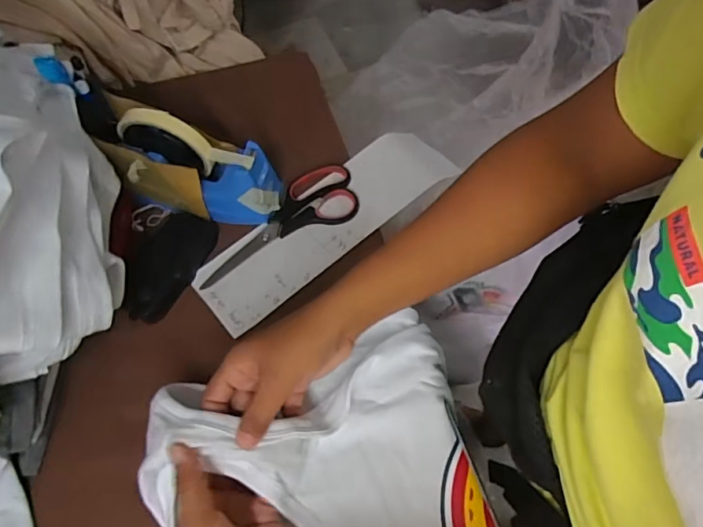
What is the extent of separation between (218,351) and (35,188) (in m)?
0.21

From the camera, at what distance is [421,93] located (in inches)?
33.09

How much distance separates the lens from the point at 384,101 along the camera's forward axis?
850mm

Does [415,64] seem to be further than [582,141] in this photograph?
Yes

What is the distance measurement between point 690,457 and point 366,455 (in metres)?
0.27

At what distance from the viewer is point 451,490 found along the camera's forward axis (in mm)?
413

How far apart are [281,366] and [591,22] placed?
26.37 inches

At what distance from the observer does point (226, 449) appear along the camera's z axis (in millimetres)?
359

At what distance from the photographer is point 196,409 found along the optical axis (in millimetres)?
369

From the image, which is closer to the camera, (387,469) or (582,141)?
(582,141)

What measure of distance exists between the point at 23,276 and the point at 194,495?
185 mm

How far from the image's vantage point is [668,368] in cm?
21.7

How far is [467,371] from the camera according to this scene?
1.04 metres

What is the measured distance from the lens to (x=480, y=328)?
0.91m

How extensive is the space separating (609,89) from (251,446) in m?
0.35

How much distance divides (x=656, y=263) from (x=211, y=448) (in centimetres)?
29.9

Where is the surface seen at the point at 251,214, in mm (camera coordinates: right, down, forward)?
(-100, -49, 505)

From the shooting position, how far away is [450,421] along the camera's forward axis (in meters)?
0.43

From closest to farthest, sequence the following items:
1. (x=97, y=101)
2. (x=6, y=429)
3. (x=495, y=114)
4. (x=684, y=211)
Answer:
(x=684, y=211)
(x=6, y=429)
(x=97, y=101)
(x=495, y=114)

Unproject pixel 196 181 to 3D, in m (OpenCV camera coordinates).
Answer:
(-0.144, -0.076, 0.469)

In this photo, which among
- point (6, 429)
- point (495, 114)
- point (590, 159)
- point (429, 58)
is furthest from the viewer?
point (429, 58)

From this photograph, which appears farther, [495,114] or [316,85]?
[495,114]

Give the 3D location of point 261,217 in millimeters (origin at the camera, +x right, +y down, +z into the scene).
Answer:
(-91, -46, 509)
